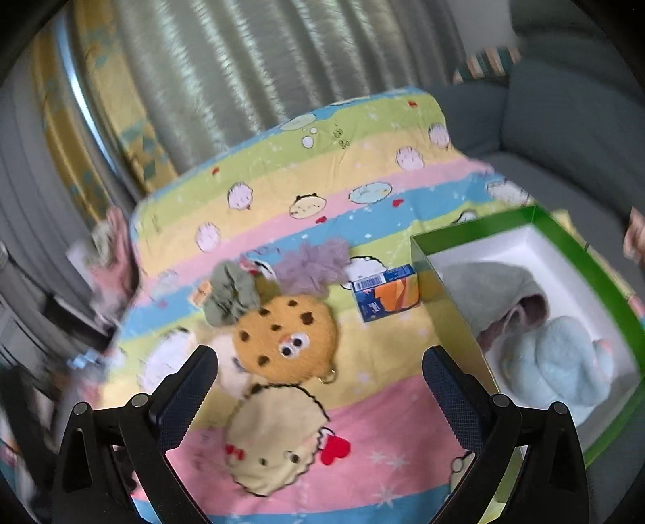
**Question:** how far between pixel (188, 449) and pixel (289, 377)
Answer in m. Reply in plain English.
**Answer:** As the crow flies, pixel (188, 449) to pixel (289, 377) is 0.177 meters.

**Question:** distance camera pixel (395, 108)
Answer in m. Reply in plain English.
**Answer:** The z-distance from the camera to pixel (395, 108) is 0.523 meters.

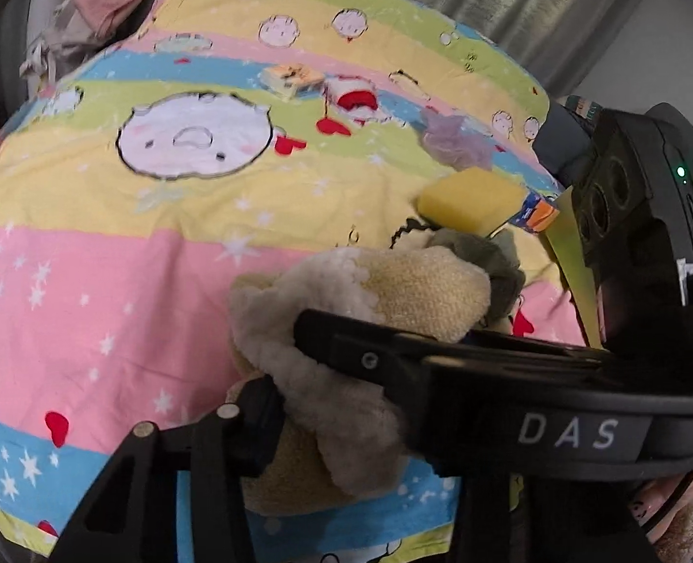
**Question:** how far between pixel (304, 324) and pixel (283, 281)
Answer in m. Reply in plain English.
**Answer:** As the crow flies, pixel (304, 324) to pixel (283, 281) is 0.023 meters.

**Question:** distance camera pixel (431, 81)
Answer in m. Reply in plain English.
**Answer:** The z-distance from the camera to pixel (431, 81) is 0.523 meters.

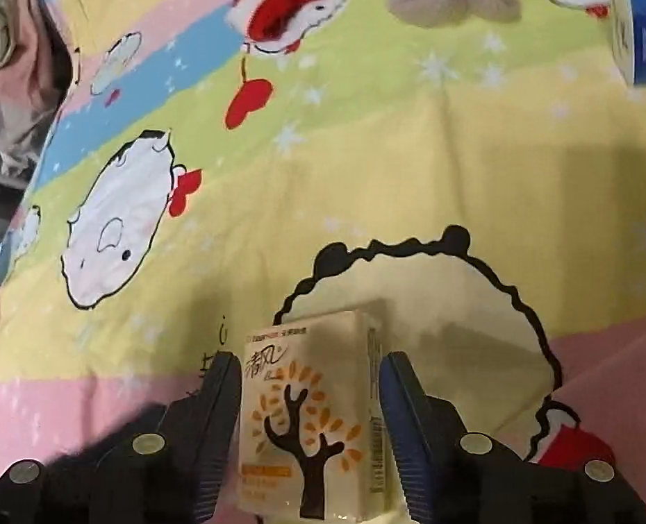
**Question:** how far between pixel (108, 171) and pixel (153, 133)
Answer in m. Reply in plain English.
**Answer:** As the crow flies, pixel (108, 171) to pixel (153, 133) is 0.062 meters.

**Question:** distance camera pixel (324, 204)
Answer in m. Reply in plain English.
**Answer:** The z-distance from the camera to pixel (324, 204) is 0.198 meters.

